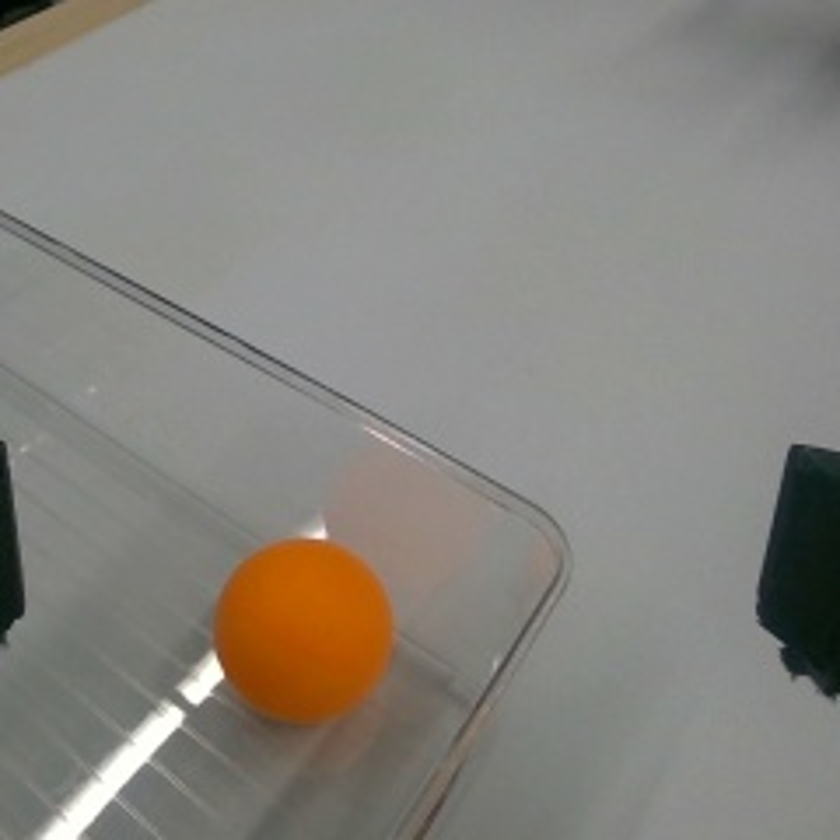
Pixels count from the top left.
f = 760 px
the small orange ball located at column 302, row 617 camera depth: 16.2 centimetres.
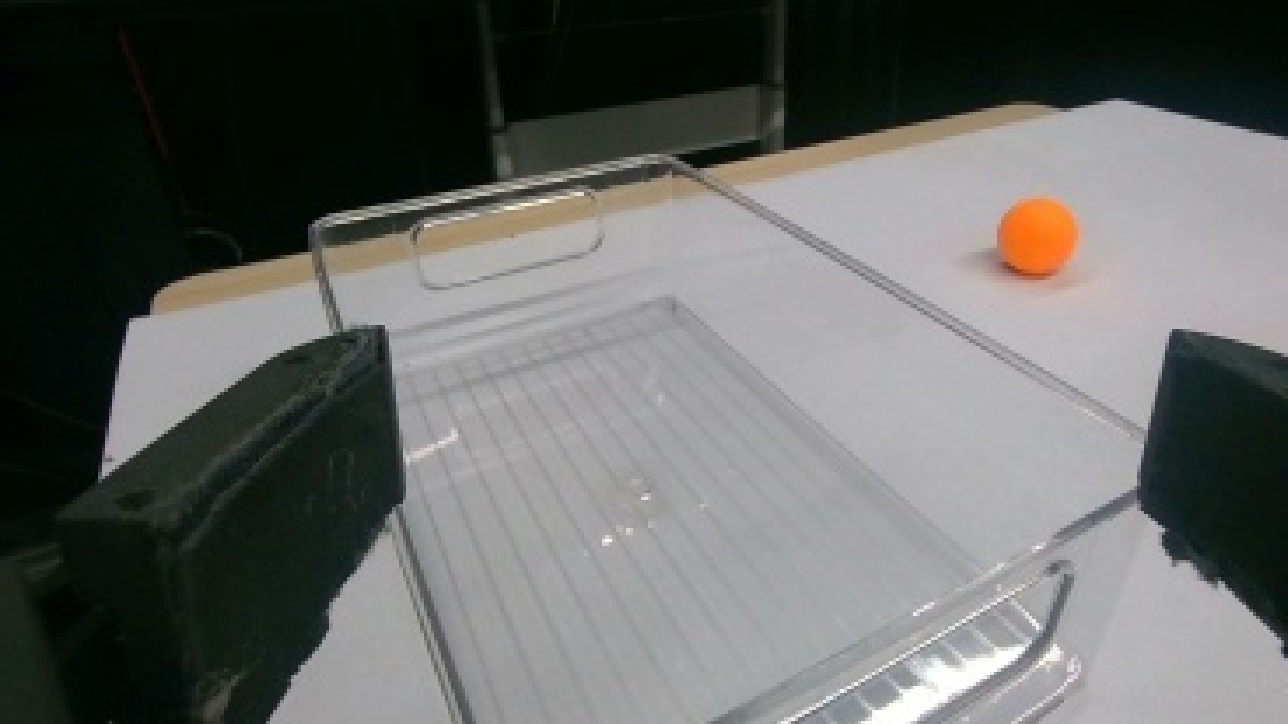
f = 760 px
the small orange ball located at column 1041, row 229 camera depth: 39.6 centimetres.
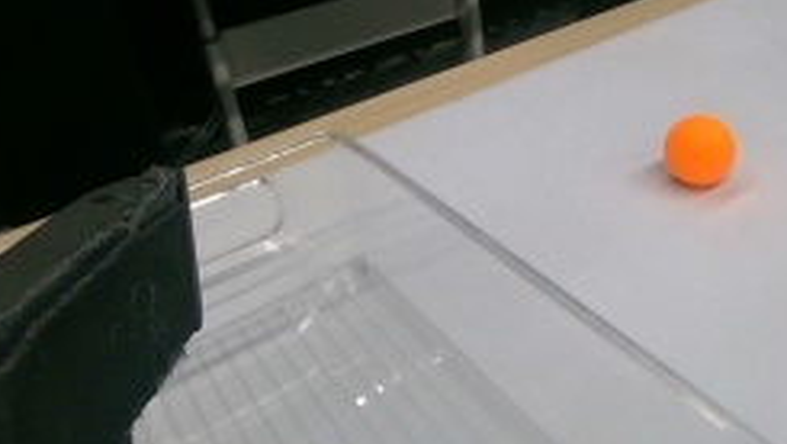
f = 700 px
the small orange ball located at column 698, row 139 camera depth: 38.9 centimetres.
